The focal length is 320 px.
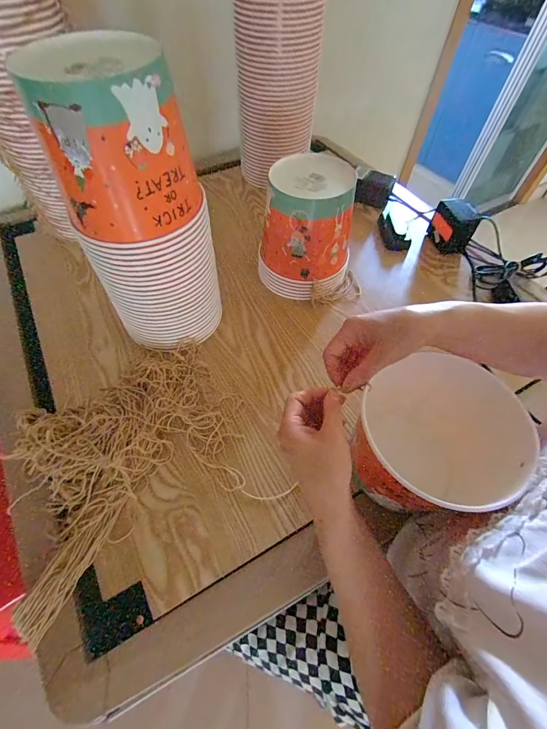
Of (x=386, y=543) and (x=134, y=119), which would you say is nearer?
(x=134, y=119)

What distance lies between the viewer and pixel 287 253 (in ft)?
1.683

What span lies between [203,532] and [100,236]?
13.87 inches

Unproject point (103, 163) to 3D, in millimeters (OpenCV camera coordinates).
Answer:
(-154, -181, 294)

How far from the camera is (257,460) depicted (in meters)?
0.414

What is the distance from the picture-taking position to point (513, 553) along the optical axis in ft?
0.754

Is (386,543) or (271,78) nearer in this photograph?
(386,543)

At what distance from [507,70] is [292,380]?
218.1 centimetres

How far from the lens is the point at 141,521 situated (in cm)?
36.4

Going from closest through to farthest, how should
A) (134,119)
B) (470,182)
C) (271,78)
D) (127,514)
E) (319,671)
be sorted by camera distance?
(134,119), (127,514), (319,671), (271,78), (470,182)

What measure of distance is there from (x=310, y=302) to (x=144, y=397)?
0.316 m

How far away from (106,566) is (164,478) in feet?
0.351

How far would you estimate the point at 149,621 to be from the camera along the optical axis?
0.318 metres

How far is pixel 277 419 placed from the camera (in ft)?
1.473

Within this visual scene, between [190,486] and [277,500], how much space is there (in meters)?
0.110

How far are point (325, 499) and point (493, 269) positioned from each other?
1.753 feet

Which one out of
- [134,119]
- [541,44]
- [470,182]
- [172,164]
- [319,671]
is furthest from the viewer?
[470,182]

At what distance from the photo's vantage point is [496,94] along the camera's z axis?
1.760 metres

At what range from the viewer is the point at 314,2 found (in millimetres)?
663

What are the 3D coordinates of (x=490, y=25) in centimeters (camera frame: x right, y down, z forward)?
(96.0, -149.8, 152.6)

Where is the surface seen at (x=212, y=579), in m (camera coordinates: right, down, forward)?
(-0.068, 0.237, 0.338)

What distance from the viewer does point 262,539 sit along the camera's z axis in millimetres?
364

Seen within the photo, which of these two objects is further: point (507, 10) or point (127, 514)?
point (507, 10)
